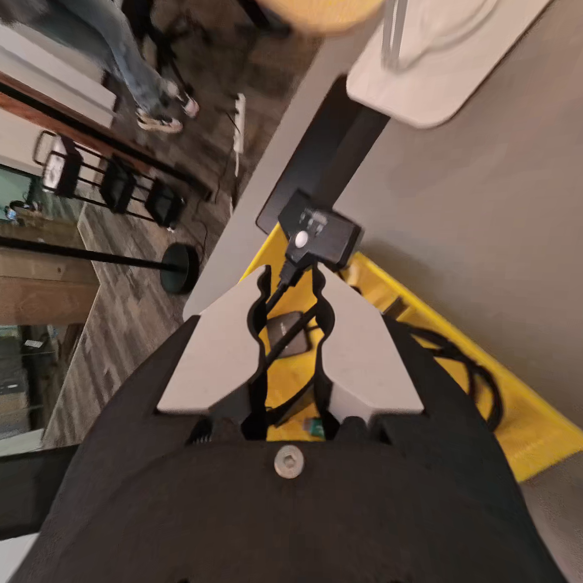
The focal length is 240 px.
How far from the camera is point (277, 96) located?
54.74 inches

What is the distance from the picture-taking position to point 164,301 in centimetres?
190.6

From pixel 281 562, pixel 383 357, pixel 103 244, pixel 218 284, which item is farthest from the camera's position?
pixel 103 244

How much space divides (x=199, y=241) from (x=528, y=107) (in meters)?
1.712

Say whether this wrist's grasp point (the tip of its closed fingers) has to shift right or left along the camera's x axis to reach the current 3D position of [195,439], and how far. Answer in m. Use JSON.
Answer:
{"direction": "left", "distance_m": 0.023}

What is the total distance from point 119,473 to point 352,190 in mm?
351

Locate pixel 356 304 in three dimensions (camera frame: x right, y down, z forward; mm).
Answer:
(26, 5, 99)

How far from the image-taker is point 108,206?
151.5cm

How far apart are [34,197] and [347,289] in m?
5.788

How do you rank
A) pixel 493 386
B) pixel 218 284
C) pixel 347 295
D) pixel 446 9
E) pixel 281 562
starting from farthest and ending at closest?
1. pixel 218 284
2. pixel 446 9
3. pixel 493 386
4. pixel 347 295
5. pixel 281 562

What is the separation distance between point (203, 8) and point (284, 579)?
304.1 cm

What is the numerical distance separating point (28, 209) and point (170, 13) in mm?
2900

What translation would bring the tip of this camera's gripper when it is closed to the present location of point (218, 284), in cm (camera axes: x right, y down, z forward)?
(-14.3, 0.1, 32.9)

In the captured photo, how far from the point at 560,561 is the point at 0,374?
548.2 centimetres

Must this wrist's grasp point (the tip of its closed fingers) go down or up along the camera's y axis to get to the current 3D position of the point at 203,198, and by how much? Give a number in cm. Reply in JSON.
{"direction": "up", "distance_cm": 62.9}

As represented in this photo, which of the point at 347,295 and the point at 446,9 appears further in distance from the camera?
the point at 446,9

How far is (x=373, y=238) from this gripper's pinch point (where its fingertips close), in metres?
0.196

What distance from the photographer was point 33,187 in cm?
398.3

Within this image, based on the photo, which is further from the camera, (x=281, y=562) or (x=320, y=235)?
(x=320, y=235)

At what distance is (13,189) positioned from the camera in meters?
3.422

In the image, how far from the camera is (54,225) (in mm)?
3099

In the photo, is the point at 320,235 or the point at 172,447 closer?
the point at 172,447

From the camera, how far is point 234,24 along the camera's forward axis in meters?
1.675

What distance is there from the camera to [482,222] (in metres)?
0.247

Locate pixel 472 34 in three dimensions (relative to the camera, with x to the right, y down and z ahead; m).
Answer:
(0.193, -0.274, 0.261)

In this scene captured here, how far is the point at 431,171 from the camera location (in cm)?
27.8

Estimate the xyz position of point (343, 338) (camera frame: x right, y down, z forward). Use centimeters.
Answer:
(1.8, 1.6, 8.3)
